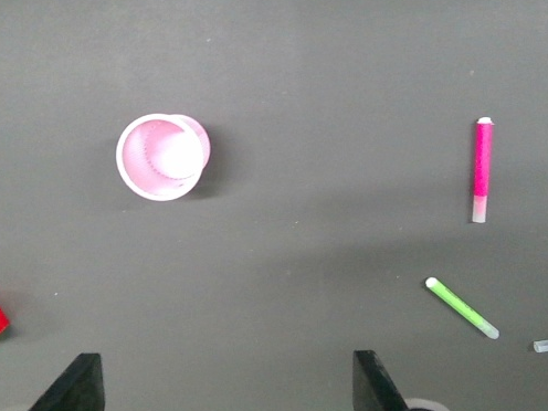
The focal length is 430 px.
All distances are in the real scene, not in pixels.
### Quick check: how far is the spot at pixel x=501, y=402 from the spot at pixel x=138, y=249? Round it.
about 58 centimetres

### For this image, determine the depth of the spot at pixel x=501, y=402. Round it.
about 64 centimetres

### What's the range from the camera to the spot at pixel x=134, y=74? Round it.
about 51 centimetres

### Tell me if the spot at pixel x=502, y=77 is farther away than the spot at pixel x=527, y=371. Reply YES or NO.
NO

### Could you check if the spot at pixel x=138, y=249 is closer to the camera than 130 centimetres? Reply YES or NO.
YES

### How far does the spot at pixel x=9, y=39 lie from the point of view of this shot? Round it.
about 50 centimetres

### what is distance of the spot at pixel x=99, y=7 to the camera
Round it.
about 50 centimetres

